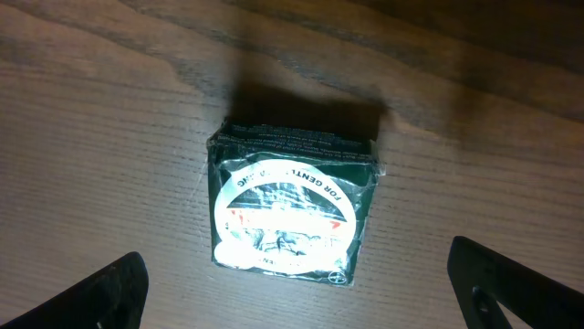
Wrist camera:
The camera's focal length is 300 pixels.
[request] Along the approach direction, how far must the gripper still advance to reach the packet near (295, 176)?
[reply] 2.4 cm
[request] How far do the fingertips need to slide left or right to match up with the packet?
[reply] right 0.2 cm
